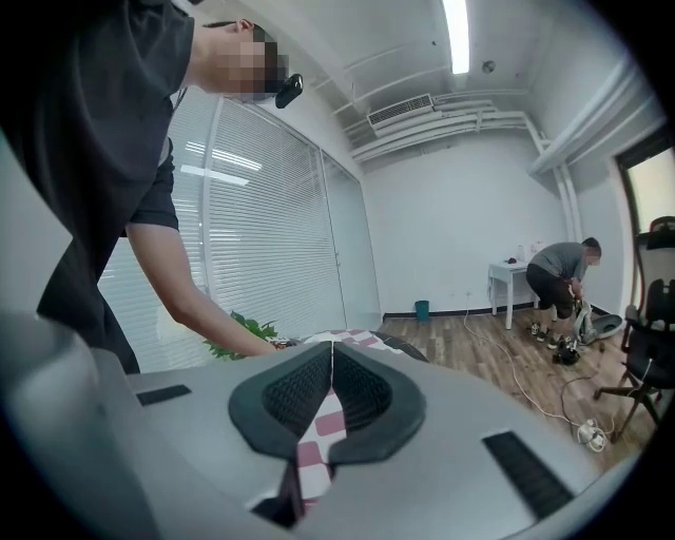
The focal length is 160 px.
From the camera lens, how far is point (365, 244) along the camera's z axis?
219.8 centimetres

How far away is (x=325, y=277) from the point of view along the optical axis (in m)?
1.320

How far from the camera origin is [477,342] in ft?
4.288

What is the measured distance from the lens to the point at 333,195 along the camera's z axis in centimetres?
161.3

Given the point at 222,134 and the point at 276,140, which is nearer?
the point at 222,134

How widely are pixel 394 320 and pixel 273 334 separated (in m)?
2.272

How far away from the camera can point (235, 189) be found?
0.730 meters

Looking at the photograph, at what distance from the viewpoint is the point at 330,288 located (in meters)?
1.358

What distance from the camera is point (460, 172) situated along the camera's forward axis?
1819 mm

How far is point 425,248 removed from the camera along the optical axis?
2.187m

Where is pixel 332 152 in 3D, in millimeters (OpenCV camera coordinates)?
(-56, -1373, 1688)

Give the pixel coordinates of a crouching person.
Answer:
(559, 280)

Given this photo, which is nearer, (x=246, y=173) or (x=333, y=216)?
(x=246, y=173)

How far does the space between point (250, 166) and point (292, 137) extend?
0.638 m

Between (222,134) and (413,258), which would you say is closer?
(222,134)

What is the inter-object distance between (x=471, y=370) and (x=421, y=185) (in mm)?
2433

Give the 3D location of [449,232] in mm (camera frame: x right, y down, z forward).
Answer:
(1627, -484, 2003)

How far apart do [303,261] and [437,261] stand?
198.7 cm
